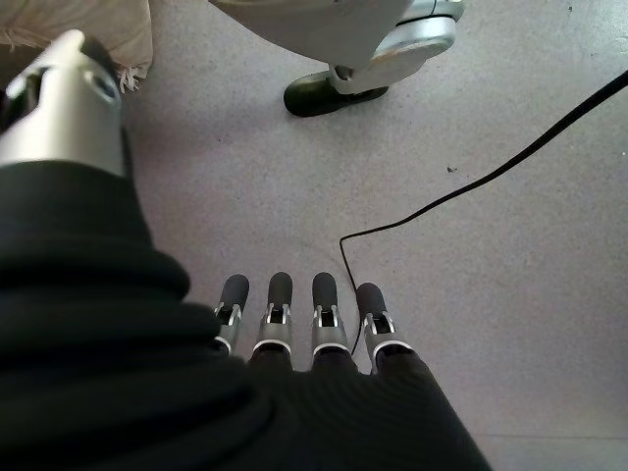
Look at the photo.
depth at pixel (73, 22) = 16.0in
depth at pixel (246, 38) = 20.0in
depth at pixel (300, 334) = 26.6in
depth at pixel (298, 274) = 24.6in
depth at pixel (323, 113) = 20.5in
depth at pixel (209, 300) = 27.2in
